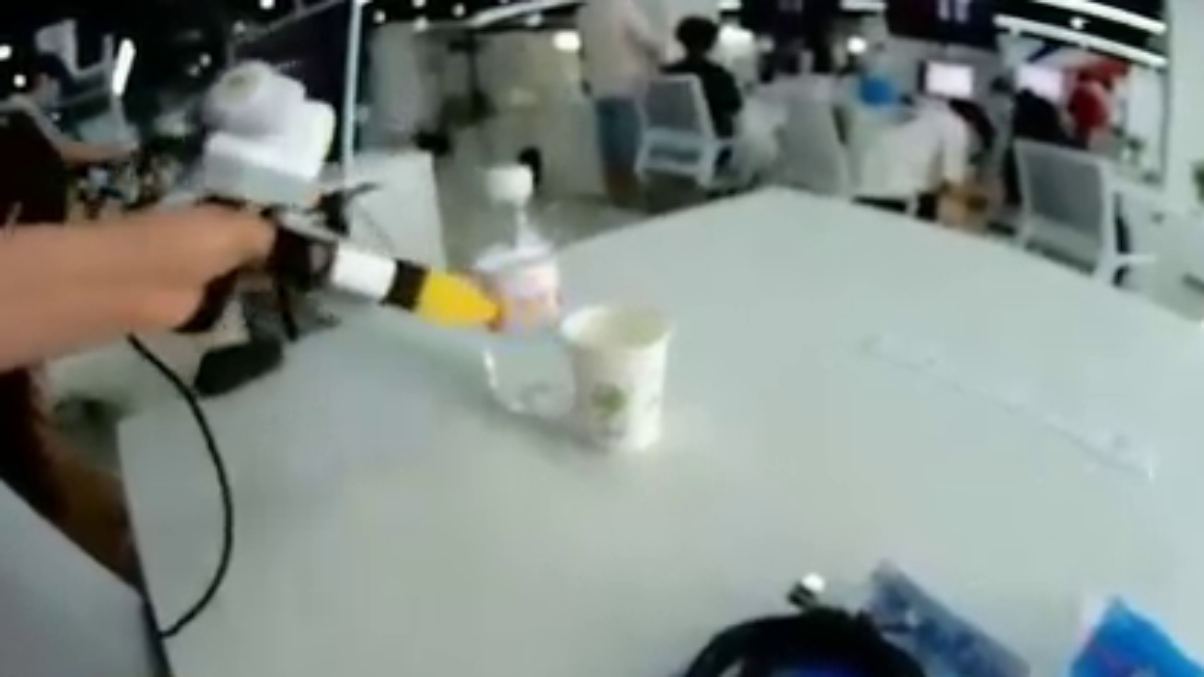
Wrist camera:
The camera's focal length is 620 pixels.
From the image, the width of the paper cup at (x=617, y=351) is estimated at 5.7 centimeters.
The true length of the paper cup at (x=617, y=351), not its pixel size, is 9.8 centimeters.
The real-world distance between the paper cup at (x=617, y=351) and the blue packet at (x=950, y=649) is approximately 25.1 centimeters.
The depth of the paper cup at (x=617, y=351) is 36.9 centimeters.
